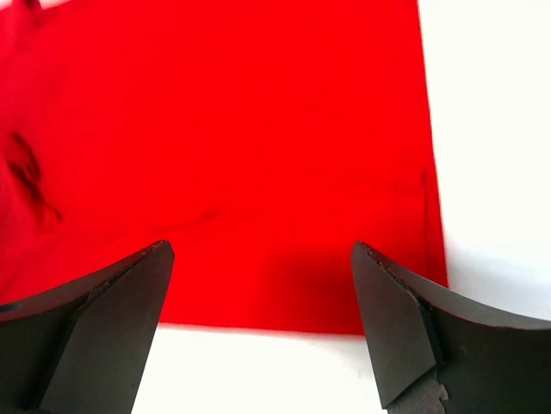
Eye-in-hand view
Along the optical axis, the surface at (108, 153) is offset behind the surface at (33, 323) by 27.6 cm.
Along the optical axis, the surface at (159, 127) is offset behind the surface at (147, 334) by 18.9 cm.
Along the optical axis, the surface at (155, 336) is offset behind the surface at (403, 65) by 11.7 cm.
The surface at (147, 334) and the surface at (403, 65) sit about 22.3 cm from each other.
The camera is separated from the surface at (476, 153) by 21.7 cm.
The 3D distance between the surface at (33, 323) and the surface at (108, 153) comes to 31.3 cm.
